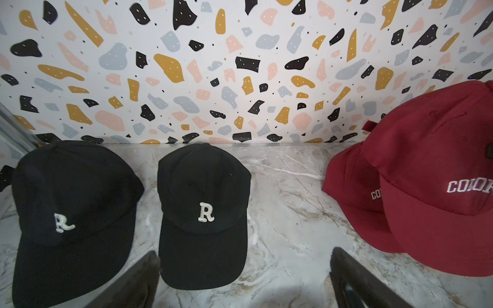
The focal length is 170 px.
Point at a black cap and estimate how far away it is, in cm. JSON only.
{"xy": [203, 203], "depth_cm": 29.9}
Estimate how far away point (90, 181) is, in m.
0.286
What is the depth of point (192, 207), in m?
0.301
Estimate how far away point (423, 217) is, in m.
0.228
